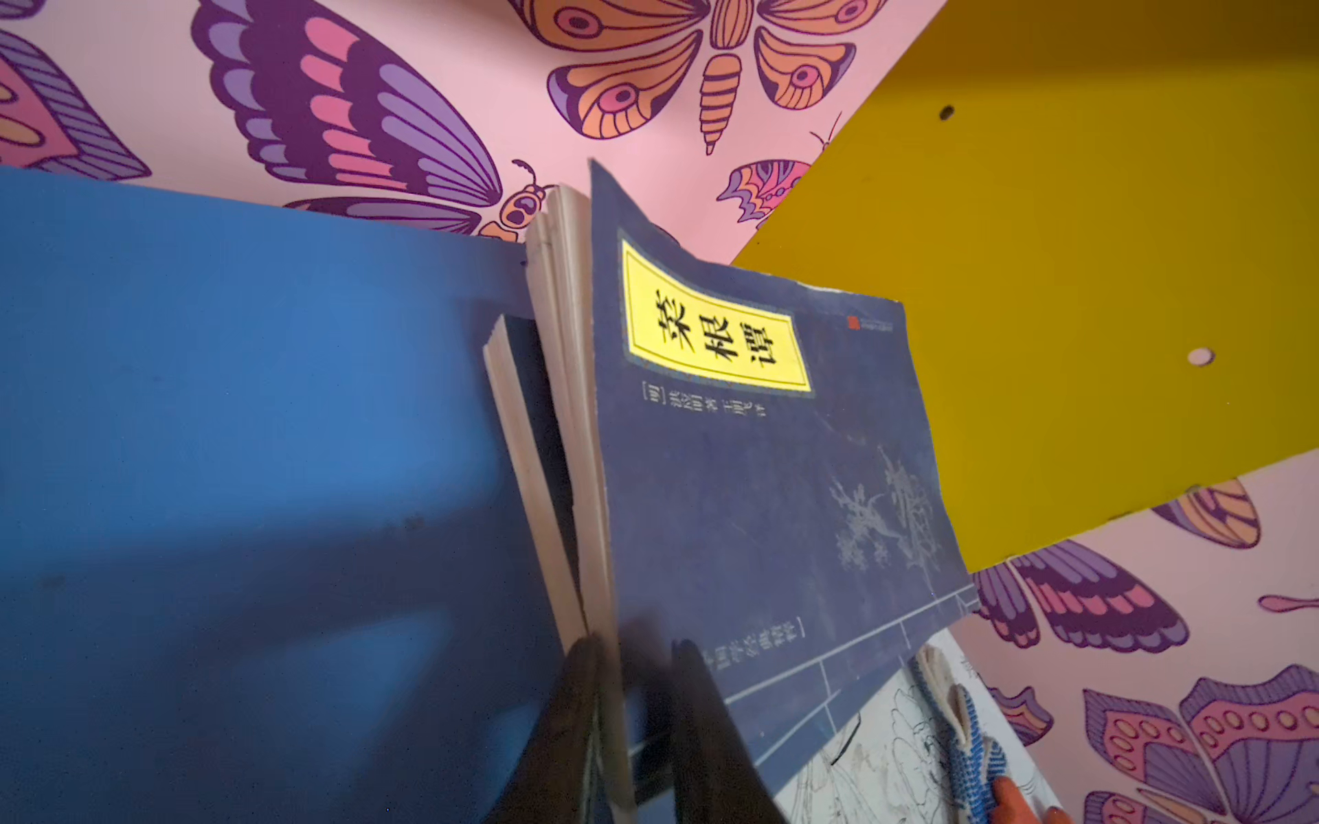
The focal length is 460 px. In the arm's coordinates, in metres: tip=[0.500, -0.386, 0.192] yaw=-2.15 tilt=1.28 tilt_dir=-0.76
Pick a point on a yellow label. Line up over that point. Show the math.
Yellow label: at (712, 338)
Where the gripper would land: (629, 669)
Gap right in the picture ≈ 0.016 m
Gap up in the picture ≈ 0.086 m
Picture right, in the arm's axes = (cos(yaw), sin(yaw)) = (cos(-2.15), sin(-2.15)) = (-0.547, -0.837)
Picture up, in the arm's axes = (-sin(yaw), cos(yaw)) = (0.837, -0.547)
Move = gap right × picture right + gap up × picture up = 0.016 × (-0.547, -0.837) + 0.086 × (0.837, -0.547) = (0.063, -0.060) m
Goal = tip + move = (0.500, -0.386) + (0.063, -0.060) = (0.563, -0.446) m
Length of the move = √(0.063² + (-0.060)²) = 0.087 m
Lined up before moving (within 0.02 m)? 0.087 ≥ 0.02, so no
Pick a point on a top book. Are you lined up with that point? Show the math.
Top book: at (767, 539)
Where the gripper would land: (629, 669)
Gap right in the picture ≈ 0.039 m
Gap up in the picture ≈ 0.034 m
Picture right, in the arm's axes = (cos(yaw), sin(yaw)) = (cos(-2.15), sin(-2.15)) = (-0.547, -0.837)
Picture up, in the arm's axes = (-sin(yaw), cos(yaw)) = (0.837, -0.547)
Move = gap right × picture right + gap up × picture up = 0.039 × (-0.547, -0.837) + 0.034 × (0.837, -0.547) = (0.007, -0.051) m
Goal = tip + move = (0.500, -0.386) + (0.007, -0.051) = (0.507, -0.437) m
Length of the move = √(0.007² + (-0.051)²) = 0.051 m
Lined up (within 0.02 m)? 0.051 ≥ 0.02, so no
